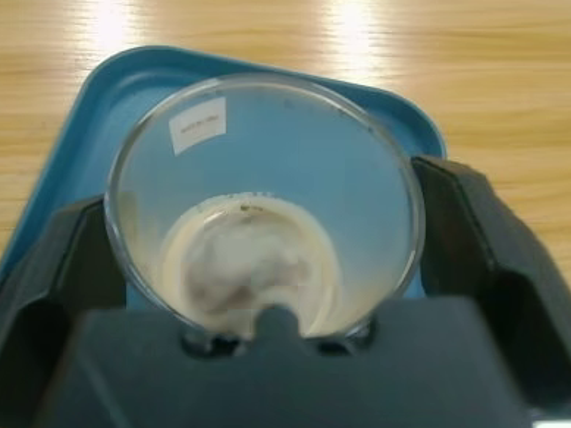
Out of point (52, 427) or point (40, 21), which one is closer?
point (52, 427)

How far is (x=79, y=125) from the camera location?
19.1 cm

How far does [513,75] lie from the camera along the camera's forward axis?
25.6cm

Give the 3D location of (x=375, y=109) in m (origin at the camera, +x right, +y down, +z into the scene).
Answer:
(0.045, -0.053, 0.225)

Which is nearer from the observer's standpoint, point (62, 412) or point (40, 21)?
point (62, 412)

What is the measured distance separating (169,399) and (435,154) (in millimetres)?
193

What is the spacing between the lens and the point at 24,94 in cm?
20.2

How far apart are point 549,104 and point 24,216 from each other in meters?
0.269

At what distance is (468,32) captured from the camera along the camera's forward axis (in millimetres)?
268

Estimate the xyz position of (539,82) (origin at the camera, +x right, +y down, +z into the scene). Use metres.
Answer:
(0.144, -0.075, 0.257)

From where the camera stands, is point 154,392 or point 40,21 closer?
point 154,392

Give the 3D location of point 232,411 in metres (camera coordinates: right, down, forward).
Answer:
(-0.006, 0.021, 0.047)

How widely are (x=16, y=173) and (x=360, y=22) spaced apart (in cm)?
20.1

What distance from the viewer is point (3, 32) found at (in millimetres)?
217

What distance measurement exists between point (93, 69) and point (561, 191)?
0.765 feet

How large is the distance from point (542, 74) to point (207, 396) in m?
0.283

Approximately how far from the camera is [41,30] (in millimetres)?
222

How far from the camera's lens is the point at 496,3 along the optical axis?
0.285 m

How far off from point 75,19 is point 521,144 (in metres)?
0.244

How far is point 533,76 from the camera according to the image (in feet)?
0.849

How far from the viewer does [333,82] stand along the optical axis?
22.5 centimetres
